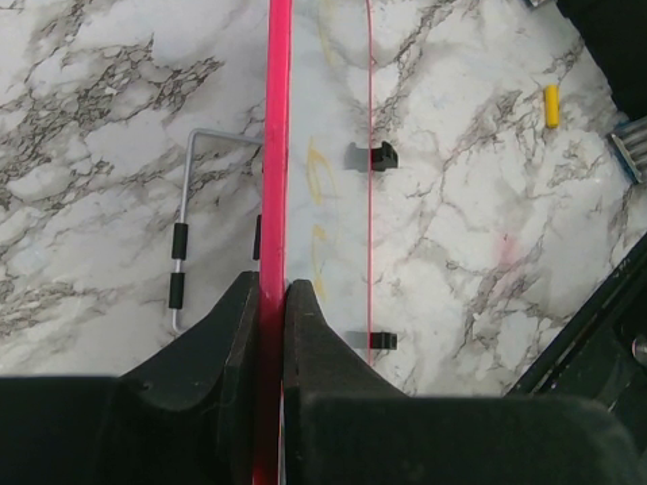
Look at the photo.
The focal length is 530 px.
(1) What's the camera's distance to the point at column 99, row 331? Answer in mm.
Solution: 354mm
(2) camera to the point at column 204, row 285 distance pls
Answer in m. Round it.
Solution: 0.39m
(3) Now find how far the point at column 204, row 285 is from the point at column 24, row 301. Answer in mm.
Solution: 120mm
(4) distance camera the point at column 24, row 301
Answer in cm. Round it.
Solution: 34cm
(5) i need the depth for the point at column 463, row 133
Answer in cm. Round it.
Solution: 51cm
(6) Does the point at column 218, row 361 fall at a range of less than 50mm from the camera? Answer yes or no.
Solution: No
